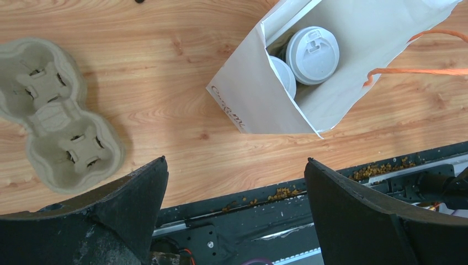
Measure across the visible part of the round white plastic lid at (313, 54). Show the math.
Real size ≈ 8.3 cm
Edge pixels: (291, 68), (336, 41)
Size in pixels = √((336 - 291)² + (68 - 41)²) = 52 px
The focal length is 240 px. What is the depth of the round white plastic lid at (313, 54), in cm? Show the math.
Depth = focal length × real size / size in pixels = 240 × 8.3 / 52 = 38.3 cm
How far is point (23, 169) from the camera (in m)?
0.369
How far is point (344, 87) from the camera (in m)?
0.269
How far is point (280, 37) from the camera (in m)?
0.408
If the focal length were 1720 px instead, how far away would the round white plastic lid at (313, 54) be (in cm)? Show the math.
Depth = focal length × real size / size in pixels = 1720 × 8.3 / 52 = 274.5 cm
